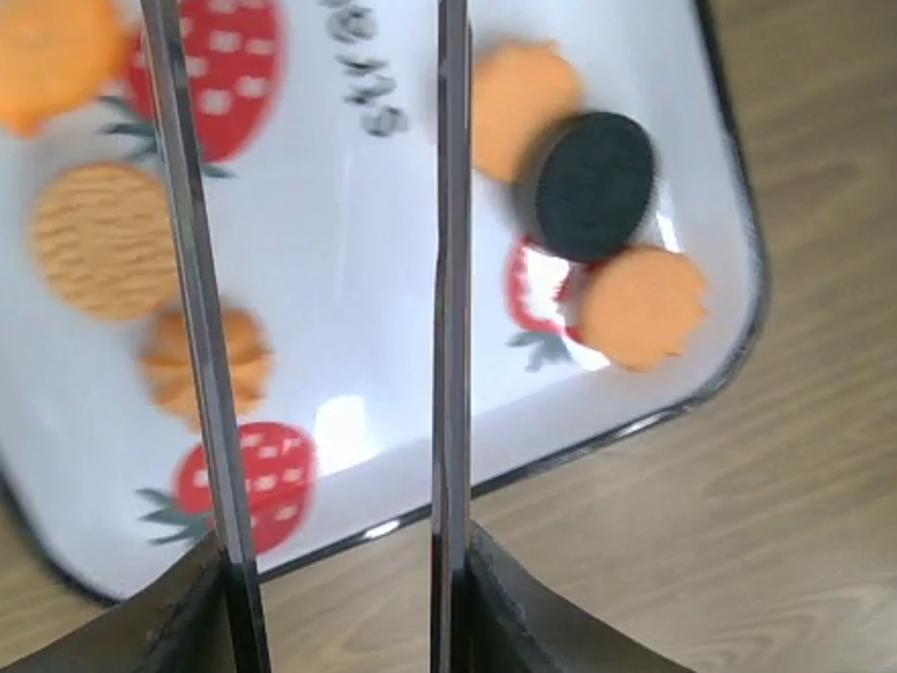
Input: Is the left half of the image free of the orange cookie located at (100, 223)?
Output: no
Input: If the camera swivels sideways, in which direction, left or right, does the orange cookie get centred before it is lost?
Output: left
